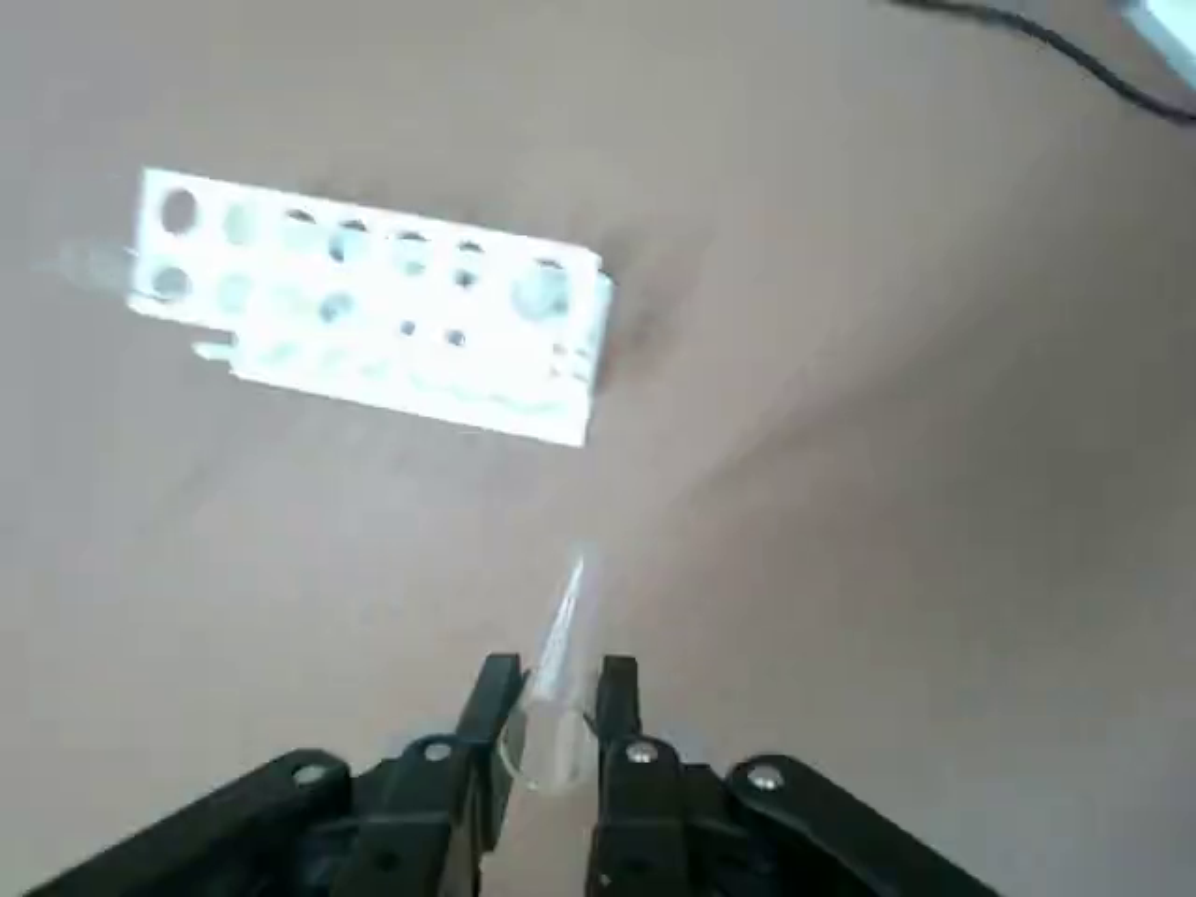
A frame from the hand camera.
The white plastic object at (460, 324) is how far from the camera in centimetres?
33.9 cm
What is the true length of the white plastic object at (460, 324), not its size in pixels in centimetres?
22.9 cm
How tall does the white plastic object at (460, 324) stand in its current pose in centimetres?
10.3 cm
